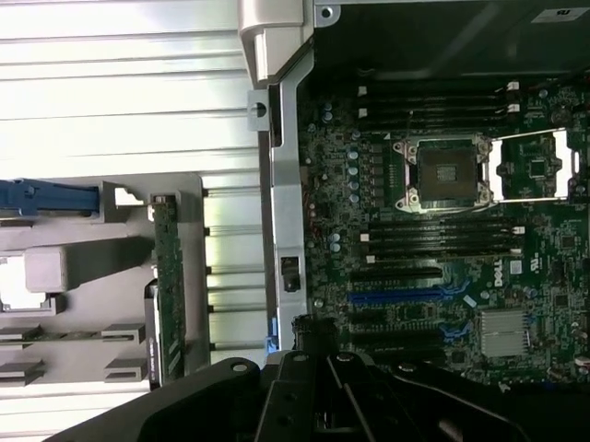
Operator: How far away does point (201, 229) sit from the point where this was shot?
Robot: 36.6 cm
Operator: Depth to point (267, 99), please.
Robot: 21.5 cm
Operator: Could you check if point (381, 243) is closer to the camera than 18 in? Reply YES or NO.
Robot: YES
